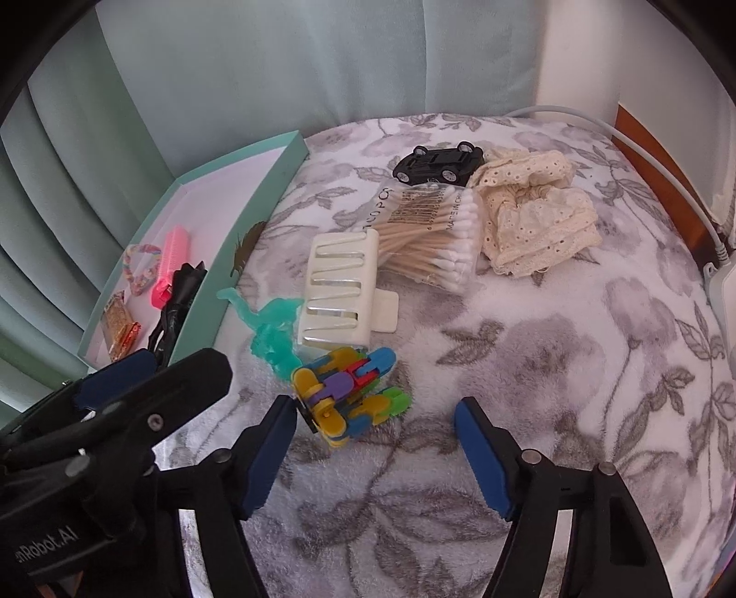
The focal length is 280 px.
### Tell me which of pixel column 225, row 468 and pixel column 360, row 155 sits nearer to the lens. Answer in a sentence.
Pixel column 225, row 468 and pixel column 360, row 155 differ in depth, and the closer of them is pixel column 225, row 468.

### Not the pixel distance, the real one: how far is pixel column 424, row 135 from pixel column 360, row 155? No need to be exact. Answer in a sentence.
The distance from pixel column 424, row 135 to pixel column 360, row 155 is 3 in.

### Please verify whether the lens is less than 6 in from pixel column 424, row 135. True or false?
false

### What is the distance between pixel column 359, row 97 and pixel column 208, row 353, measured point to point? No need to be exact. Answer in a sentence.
Going straight from pixel column 359, row 97 to pixel column 208, row 353 covers 12 in.

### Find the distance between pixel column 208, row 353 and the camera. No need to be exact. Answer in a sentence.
Along the camera's viewing axis, pixel column 208, row 353 is 3 in out.

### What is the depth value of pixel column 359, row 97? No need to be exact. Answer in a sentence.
The photo places pixel column 359, row 97 at a depth of 10 in.

